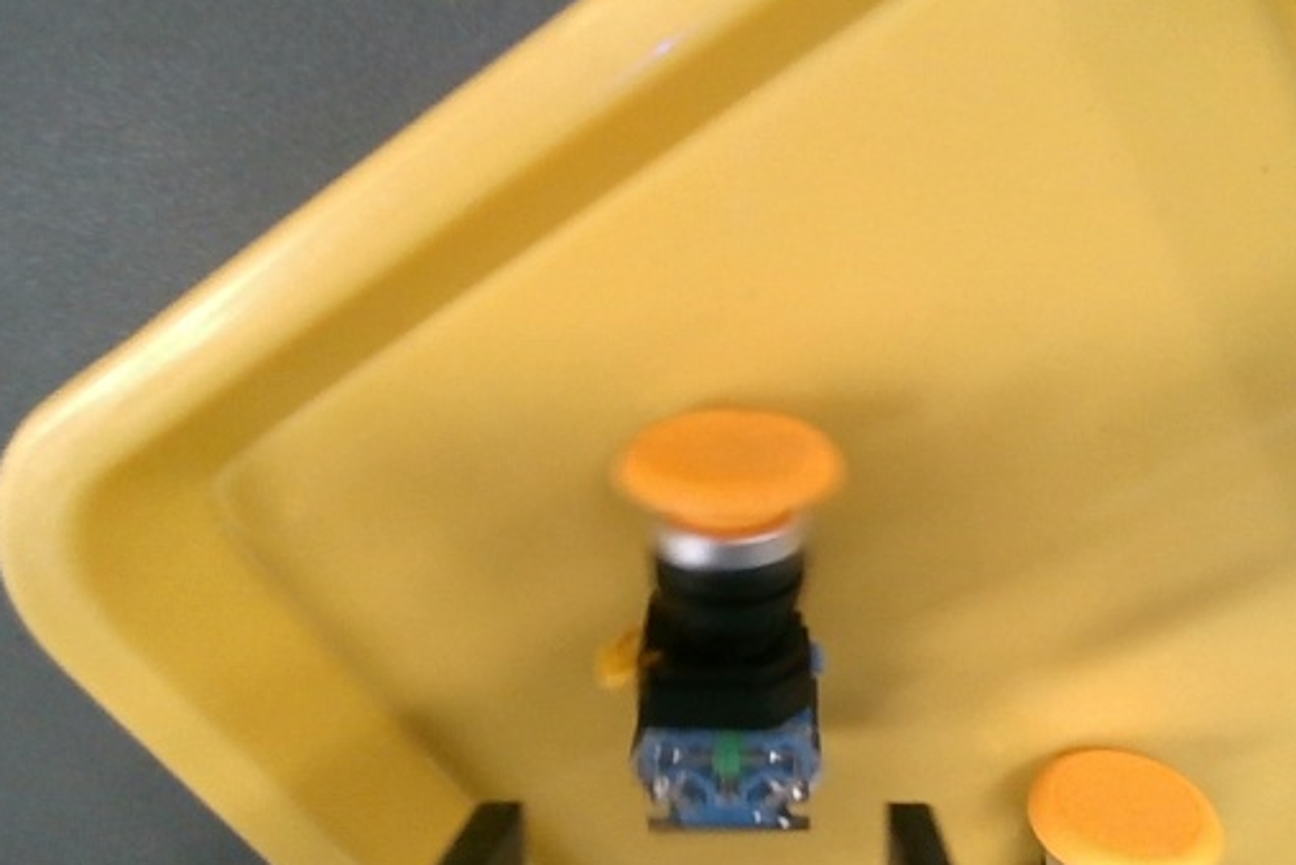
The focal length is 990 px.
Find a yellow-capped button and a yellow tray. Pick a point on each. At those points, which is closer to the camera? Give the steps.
Yellow-capped button: pixel (1116, 817), depth ~ 20.4 cm
Yellow tray: pixel (1134, 220), depth ~ 18.3 cm
Compare the depths: 18.3 < 20.4
Closer to the camera: yellow tray
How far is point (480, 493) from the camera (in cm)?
20.0
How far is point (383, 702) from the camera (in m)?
0.21
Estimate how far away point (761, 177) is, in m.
0.18
